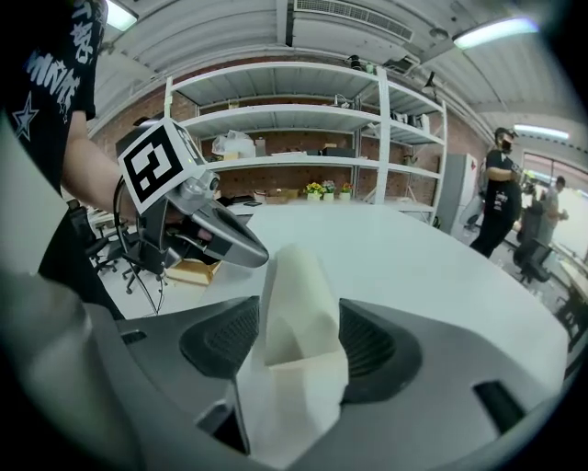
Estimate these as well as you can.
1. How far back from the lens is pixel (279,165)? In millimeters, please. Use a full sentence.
The camera is separated from pixel (279,165) by 1593 mm.
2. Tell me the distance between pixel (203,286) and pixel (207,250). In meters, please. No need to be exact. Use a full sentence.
distance from pixel (203,286) to pixel (207,250) is roughly 1.42 m
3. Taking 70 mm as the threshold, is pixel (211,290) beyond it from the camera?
yes
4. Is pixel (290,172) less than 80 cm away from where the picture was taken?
no
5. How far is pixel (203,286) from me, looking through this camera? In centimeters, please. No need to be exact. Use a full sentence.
From the viewpoint of this photo, pixel (203,286) is 117 cm away.
